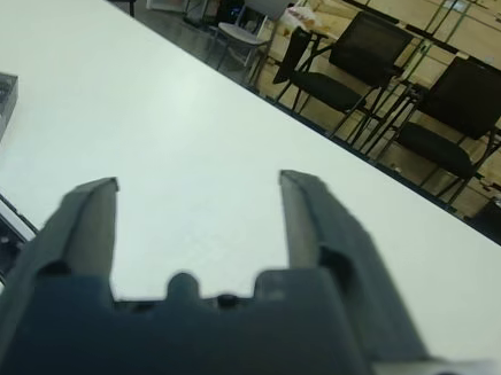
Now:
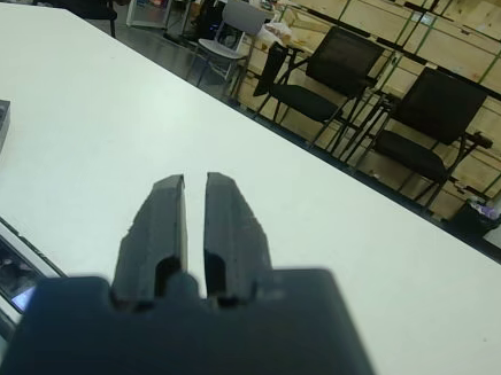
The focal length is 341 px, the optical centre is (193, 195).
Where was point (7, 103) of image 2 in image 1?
[14, 78]
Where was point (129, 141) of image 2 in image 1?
[140, 121]
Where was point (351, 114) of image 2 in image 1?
[374, 104]
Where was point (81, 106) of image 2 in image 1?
[92, 83]
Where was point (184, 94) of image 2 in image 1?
[200, 76]
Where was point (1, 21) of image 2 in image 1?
out of view
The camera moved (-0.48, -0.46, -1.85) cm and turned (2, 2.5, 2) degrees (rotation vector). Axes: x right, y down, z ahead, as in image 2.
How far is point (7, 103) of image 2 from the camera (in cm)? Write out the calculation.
In image 1: (14, 78)
Lens distortion: small
Corrected for the turn = (14, 78) rotated by (-2, -2.5, -2) degrees = (-7, 95)
Parallax in x = -7 - 7 = -14 px
Pixels from centre = -7 - 193 = -200 px
Depth = (focal length · move right - pixels from centre · move ahead) / parallax = (341 · (-0.48) - (-200) · (-1.85)) / (-14) = (-163.68 - 370) / (-14) = -533.68 / (-14) = 38.1 cm
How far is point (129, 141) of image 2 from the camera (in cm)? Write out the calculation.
In image 1: (140, 121)
Lens distortion: small
Corrected for the turn = (140, 121) rotated by (-2, -2.5, -2) degrees = (123, 135)
Parallax in x = 123 - 129 = -6 px, too small to triangulate
Estimated depth ≈ 46.2 cm
